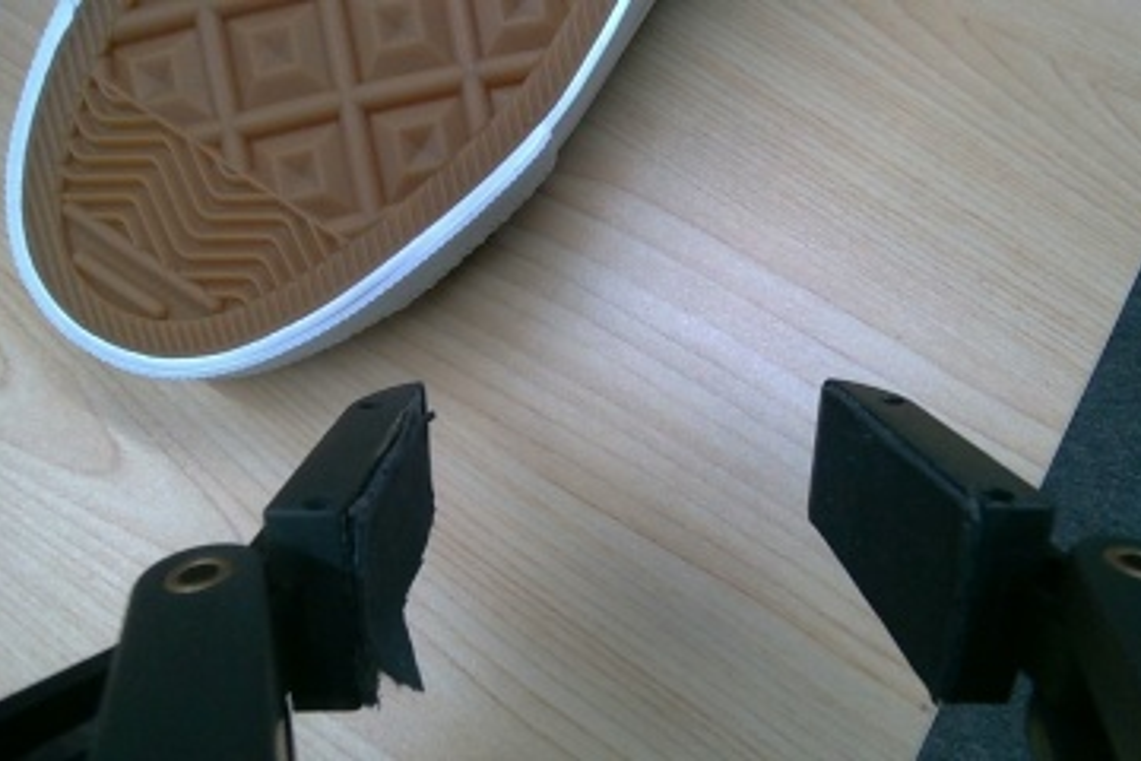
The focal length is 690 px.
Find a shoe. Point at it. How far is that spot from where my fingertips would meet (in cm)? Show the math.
Where the fingertips would meet: pixel (620, 420), depth ~ 11.2 cm
Shoe: pixel (274, 153), depth ~ 13.4 cm
Ahead = object depth - fingertip depth = 13.4 - 11.2 = 2.2 cm
Right of the fingertips ~ -6.6 cm
Down from the fingertips ~ -5.1 cm
Straight-line distance = sqrt(ahead**2 + right**2 + down**2) = sqrt(2.2**2 + (-6.6)**2 + (-5.1)**2) = 8.6 cm
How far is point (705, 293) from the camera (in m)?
0.176
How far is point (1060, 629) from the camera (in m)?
0.065
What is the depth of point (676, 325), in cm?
17.3
